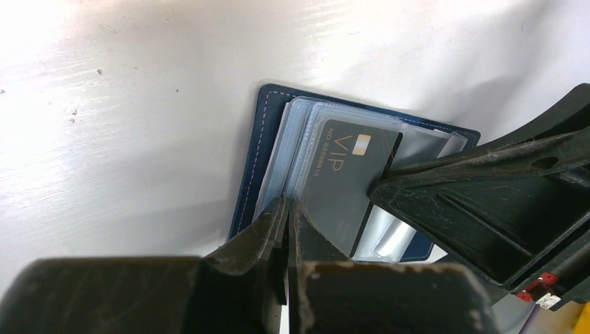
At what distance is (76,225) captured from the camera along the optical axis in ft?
0.391

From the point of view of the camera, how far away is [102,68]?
0.102 meters

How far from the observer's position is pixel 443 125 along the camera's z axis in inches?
7.59

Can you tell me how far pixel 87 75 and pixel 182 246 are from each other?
0.083 metres

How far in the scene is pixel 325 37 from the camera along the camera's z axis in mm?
135

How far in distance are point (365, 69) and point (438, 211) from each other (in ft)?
0.274

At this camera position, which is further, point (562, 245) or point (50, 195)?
point (562, 245)

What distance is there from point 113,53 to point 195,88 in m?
0.029

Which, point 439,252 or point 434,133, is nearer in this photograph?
point 434,133

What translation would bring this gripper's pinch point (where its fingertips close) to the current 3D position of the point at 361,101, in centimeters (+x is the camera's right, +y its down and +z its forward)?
(3.7, -5.3, 0.8)

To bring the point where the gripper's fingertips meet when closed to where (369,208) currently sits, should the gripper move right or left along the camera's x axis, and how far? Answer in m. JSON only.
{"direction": "right", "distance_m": 0.047}

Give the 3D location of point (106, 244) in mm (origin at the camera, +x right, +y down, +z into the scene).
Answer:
(-82, 32, 128)

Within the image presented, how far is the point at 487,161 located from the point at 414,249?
0.100m

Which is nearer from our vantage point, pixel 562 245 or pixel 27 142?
pixel 27 142

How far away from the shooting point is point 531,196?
14.1 centimetres

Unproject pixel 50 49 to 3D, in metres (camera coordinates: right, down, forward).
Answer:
(-0.079, -0.038, 0.094)

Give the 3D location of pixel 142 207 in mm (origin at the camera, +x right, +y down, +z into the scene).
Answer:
(-67, 16, 128)

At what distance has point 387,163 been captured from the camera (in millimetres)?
170

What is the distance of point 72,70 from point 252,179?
0.078 m

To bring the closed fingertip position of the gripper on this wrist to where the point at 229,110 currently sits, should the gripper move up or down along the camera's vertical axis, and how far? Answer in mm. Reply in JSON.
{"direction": "up", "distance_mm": 42}

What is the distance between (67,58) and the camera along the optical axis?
9.7cm

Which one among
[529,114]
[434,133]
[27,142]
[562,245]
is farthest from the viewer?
[529,114]

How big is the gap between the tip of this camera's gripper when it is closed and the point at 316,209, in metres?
0.017

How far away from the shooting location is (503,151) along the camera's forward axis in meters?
0.149

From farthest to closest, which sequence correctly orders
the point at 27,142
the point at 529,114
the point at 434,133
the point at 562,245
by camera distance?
1. the point at 529,114
2. the point at 434,133
3. the point at 562,245
4. the point at 27,142

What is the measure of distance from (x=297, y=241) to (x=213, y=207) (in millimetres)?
68

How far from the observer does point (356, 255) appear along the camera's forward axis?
193 mm
